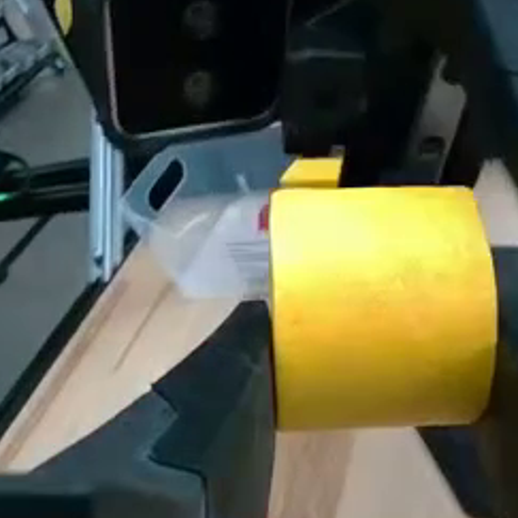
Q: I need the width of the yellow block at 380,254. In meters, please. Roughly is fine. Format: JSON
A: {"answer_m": 0.03}
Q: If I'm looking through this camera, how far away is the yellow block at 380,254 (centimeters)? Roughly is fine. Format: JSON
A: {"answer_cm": 9}
